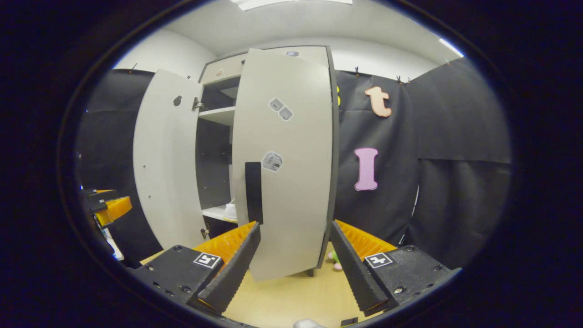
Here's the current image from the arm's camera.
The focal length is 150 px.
(1) What's the camera depth reading for pixel (x=375, y=216)? Measure in mm. Roughly is fine. Say it as you would aloud.
Solution: Eight hundred eighty-one millimetres
(2) What's the camera depth reading for pixel (x=394, y=152)? Measure in mm. Roughly is fine. Say it as you would aloud.
Solution: Eight hundred twenty-seven millimetres
(3) What's the camera depth reading for pixel (x=367, y=201)? Measure in mm. Roughly is fine. Say it as you would aloud.
Solution: Eight hundred ninety millimetres
